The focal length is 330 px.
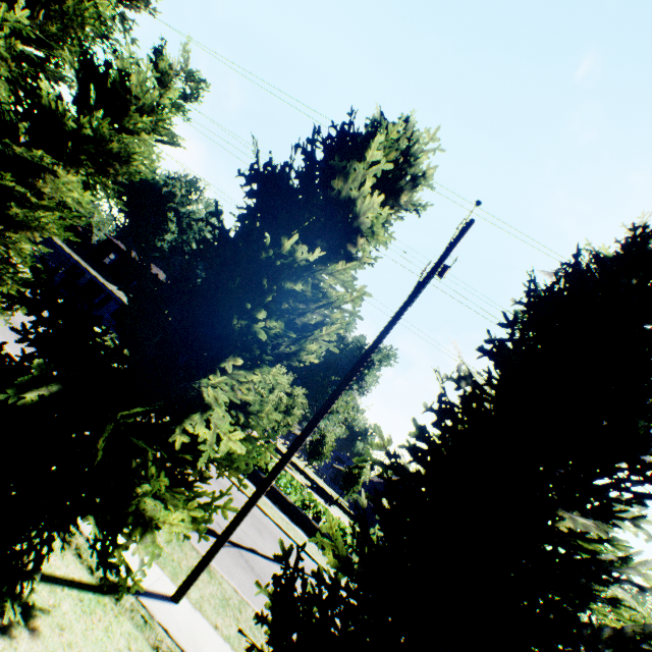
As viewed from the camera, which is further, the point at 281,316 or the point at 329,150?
the point at 329,150

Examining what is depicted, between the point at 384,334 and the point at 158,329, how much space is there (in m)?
5.42

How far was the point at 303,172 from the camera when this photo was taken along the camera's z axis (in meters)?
6.12

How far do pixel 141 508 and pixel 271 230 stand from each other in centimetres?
455

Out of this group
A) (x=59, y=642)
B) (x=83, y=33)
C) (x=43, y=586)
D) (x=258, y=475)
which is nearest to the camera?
(x=59, y=642)

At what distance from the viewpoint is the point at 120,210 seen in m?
57.1

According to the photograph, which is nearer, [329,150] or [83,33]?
[329,150]

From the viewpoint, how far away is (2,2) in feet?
29.1

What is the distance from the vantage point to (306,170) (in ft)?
20.2

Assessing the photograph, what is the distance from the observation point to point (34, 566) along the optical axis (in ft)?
12.7

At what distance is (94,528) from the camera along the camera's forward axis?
348 centimetres

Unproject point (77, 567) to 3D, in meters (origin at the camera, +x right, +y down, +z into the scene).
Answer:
(-4.22, 4.11, 5.54)

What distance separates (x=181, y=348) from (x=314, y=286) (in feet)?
8.28

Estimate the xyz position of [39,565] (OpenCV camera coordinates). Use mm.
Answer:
(-3459, 2893, 3932)

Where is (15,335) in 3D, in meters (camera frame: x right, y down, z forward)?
(-11.86, 0.37, 12.46)

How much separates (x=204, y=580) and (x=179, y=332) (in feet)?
21.5

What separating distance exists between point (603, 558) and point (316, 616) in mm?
3794

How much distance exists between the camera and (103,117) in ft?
24.8

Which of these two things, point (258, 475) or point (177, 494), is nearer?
point (177, 494)

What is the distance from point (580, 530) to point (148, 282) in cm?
681

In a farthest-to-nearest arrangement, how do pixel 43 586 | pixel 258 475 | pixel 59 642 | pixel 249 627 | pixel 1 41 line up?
1. pixel 258 475
2. pixel 1 41
3. pixel 249 627
4. pixel 43 586
5. pixel 59 642

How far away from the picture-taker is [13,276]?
21.8 feet

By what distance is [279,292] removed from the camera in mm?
5438
